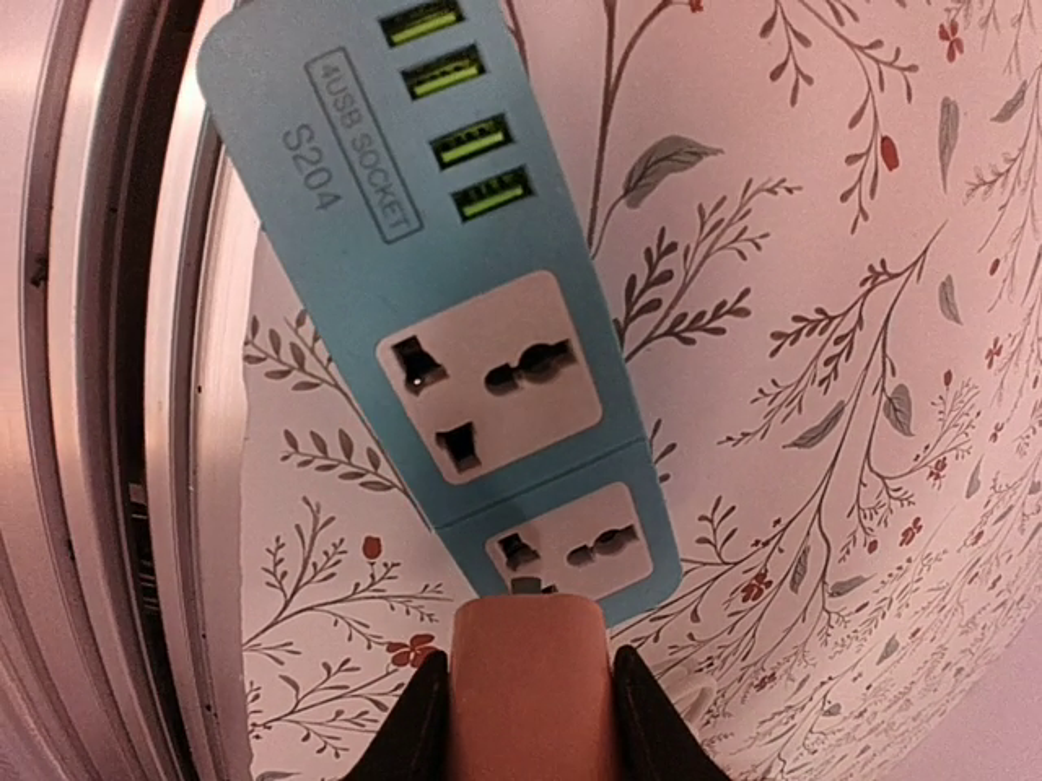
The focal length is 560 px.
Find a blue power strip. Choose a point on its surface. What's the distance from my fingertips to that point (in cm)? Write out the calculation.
Where the fingertips would meet: at (530, 673), depth ~ 9.3 cm
Blue power strip: at (381, 126), depth ~ 7.6 cm
Forward = object depth - fingertip depth = 7.6 - 9.3 = -1.7 cm
Right of the fingertips ~ -2.3 cm
Down from the fingertips ~ -9.2 cm
Total distance = sqrt(forward**2 + right**2 + down**2) = sqrt((-1.7)**2 + (-2.3)**2 + (-9.2)**2) = 9.6 cm
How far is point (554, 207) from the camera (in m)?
0.088
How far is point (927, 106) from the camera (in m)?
0.127
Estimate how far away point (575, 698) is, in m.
0.074
